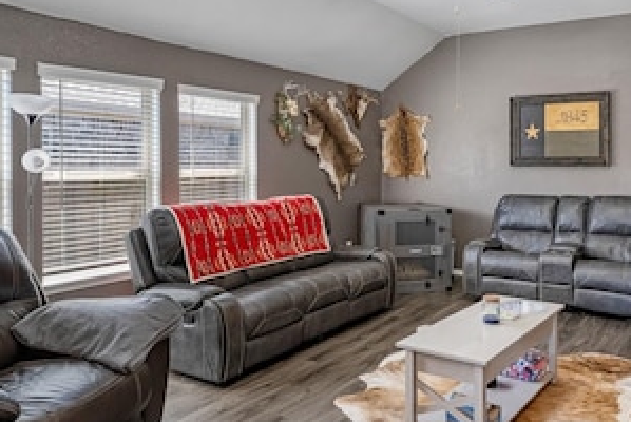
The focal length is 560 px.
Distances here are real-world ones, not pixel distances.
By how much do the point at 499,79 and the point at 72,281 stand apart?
14.2ft

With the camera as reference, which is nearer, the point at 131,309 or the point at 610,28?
the point at 131,309

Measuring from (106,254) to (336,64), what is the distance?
283cm

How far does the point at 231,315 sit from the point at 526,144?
3638 mm

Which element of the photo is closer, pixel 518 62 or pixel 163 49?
pixel 163 49

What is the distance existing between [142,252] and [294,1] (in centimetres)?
227

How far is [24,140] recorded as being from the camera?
12.8ft

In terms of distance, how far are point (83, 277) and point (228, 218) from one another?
102 centimetres

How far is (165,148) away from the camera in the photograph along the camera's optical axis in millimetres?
4708

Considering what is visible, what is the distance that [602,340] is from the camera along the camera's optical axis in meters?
3.86

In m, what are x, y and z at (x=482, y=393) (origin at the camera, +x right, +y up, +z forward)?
(0.74, -0.79, 2.41)

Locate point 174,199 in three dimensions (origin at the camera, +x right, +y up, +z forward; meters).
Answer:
(-1.07, 0.12, 4.80)

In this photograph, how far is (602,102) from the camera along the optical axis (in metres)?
5.05

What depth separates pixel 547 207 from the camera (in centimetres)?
517

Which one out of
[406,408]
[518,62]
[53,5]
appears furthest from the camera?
[518,62]

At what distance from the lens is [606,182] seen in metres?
5.13

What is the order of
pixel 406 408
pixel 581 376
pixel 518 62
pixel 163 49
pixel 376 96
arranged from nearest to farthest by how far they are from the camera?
pixel 406 408 < pixel 581 376 < pixel 163 49 < pixel 518 62 < pixel 376 96

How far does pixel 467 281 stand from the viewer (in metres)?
5.12

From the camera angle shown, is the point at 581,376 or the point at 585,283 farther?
the point at 585,283

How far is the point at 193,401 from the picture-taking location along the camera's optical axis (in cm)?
335

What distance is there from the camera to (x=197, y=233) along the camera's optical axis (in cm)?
406

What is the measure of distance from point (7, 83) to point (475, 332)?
3.19 m

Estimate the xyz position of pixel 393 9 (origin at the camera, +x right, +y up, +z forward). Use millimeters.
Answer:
(776, 1946, 5223)
